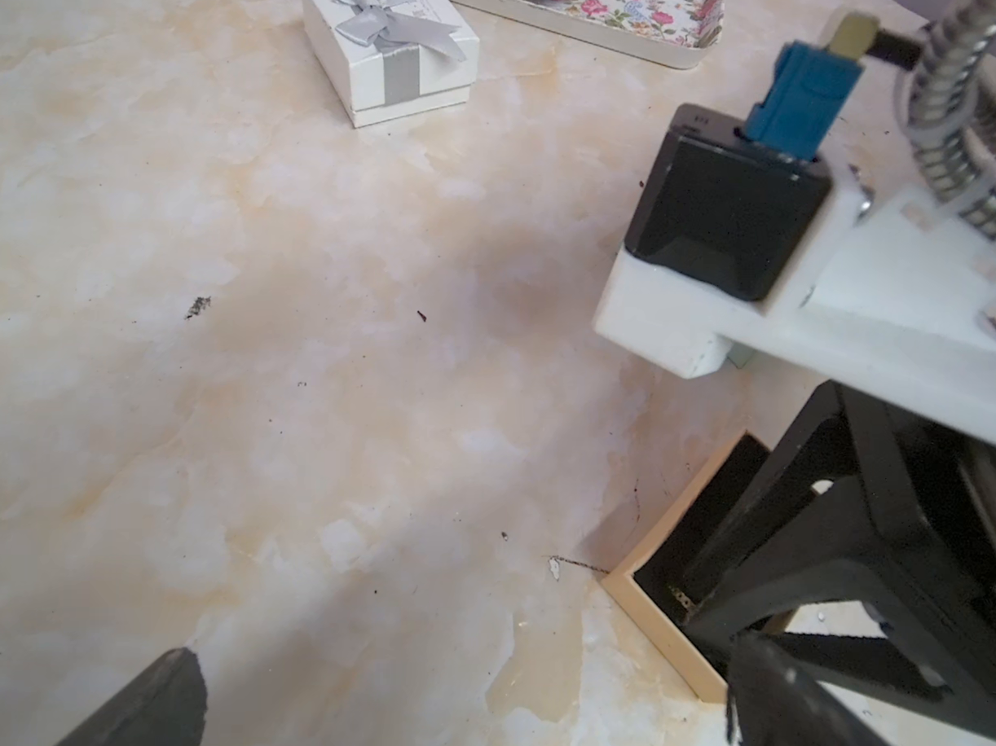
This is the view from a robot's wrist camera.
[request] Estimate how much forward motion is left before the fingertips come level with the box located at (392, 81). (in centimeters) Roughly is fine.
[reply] 26 cm.
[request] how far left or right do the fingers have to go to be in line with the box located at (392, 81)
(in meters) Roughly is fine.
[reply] Left by 0.04 m.
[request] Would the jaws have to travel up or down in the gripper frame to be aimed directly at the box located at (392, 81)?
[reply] Up.
